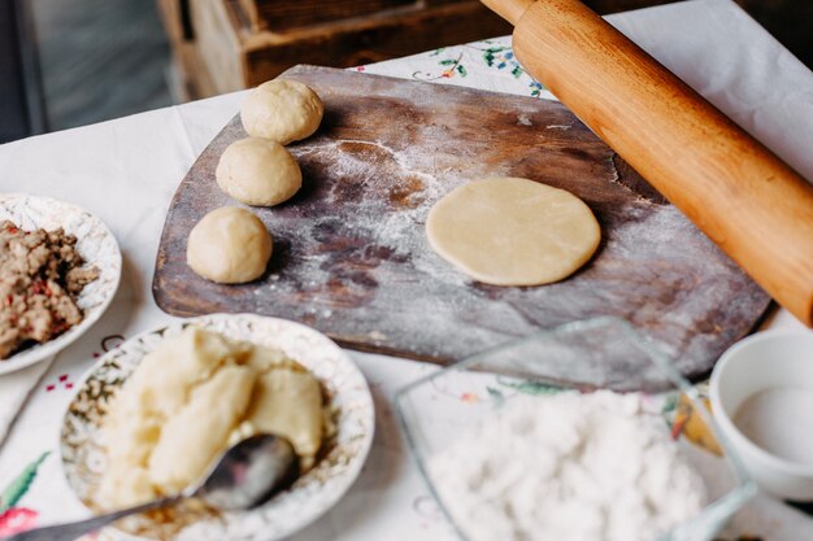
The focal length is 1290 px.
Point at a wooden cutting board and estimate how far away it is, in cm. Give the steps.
Location: (392, 258)
Edge pixels: (179, 196), (766, 300)
Apparent span = sqrt((766 - 179)^2 + (300 - 196)^2) = 596 px
Actual span: about 38.9 cm
Distance = focal length * actual span / apparent span = 1290 * 38.9 / 596 = 84.2 cm
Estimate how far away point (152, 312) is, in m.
0.811
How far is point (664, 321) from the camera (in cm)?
78.6
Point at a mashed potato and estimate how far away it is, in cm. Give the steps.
Location: (203, 413)
Edge pixels: (107, 449), (307, 371)
Apparent span = sqrt((307 - 107)^2 + (449 - 371)^2) = 215 px
Actual span: about 11.4 cm
Distance = focal length * actual span / apparent span = 1290 * 11.4 / 215 = 68.4 cm
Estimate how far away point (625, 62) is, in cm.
88.1
